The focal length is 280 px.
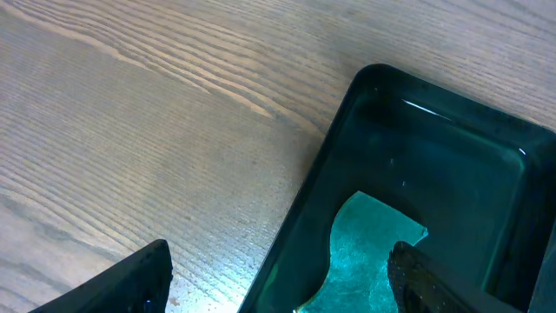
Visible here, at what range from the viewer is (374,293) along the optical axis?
22.2cm

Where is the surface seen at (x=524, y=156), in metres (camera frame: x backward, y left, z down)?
(-0.259, -0.225, 0.000)

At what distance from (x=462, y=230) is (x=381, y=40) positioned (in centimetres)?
21.1

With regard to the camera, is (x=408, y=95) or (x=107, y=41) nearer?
(x=408, y=95)

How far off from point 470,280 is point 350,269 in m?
0.110

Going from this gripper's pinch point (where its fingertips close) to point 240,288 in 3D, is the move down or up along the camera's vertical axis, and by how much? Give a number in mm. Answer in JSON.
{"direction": "down", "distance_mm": 87}

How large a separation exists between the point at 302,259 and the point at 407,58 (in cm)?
23.6

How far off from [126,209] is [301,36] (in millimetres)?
265

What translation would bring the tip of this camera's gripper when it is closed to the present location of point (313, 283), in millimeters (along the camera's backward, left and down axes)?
(-156, -30, 80)

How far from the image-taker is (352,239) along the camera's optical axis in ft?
0.769

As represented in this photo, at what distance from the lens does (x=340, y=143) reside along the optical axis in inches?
11.09

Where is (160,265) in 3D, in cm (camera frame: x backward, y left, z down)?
(-8.8, 3.8, 3.4)

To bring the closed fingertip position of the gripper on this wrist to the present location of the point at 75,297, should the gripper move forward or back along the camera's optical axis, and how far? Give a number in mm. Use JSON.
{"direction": "back", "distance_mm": 37}

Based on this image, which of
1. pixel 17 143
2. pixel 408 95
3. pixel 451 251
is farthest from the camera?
pixel 17 143

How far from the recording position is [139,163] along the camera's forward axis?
0.296m

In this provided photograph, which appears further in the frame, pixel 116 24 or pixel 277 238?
pixel 116 24

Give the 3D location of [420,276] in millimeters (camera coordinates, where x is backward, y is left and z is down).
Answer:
(-75, -37, 32)

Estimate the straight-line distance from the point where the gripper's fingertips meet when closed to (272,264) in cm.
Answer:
17.5

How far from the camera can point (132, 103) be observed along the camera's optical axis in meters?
0.314

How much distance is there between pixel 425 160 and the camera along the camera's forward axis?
0.271 m

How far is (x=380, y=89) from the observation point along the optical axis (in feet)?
0.931

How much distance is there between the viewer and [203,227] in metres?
0.275

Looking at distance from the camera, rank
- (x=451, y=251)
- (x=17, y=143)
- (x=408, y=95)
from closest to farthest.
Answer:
(x=451, y=251), (x=408, y=95), (x=17, y=143)

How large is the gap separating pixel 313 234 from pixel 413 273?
0.615 ft

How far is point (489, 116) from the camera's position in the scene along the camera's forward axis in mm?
254

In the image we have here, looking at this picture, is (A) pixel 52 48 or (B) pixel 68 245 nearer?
(B) pixel 68 245

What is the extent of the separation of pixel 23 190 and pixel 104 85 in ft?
0.461
